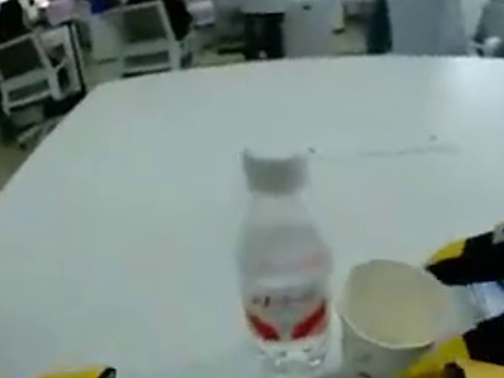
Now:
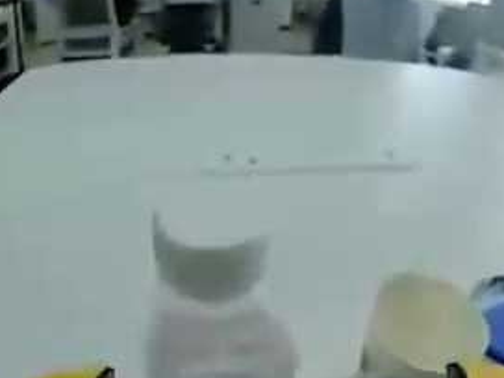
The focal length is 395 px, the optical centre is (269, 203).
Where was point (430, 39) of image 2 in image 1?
[478, 32]
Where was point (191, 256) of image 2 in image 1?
[265, 174]
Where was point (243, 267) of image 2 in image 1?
[296, 182]
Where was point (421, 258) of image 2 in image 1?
[459, 224]
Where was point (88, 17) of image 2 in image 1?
[145, 33]
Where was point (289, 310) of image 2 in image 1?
[345, 266]
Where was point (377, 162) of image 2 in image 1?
[421, 147]
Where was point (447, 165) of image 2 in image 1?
[486, 147]
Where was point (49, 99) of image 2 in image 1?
[121, 110]
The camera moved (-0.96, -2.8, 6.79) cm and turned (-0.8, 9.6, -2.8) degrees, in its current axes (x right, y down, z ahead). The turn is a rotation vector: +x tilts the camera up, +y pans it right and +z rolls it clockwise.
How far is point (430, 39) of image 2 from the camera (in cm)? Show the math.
In image 1: (478, 32)
Lens distortion: too large to triangulate
Depth by eye ≈ 250.5 cm
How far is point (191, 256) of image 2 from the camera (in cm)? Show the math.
In image 1: (265, 174)
Lens distortion: small
Corrected for the turn = (265, 174) rotated by (0.8, -9.6, 2.8) degrees = (200, 166)
Parallax in y = 166 − 256 = -90 px
Pixels from centre = 166 − 203 = -37 px
Depth = (focal length × move down − pixels from centre × move ahead) / parallax = (395 × (-2.8) − (-37) × 6.79) / (-90) = (-1106 − (-251.23)) / (-90) = -854.77 / (-90) = 9.5 cm
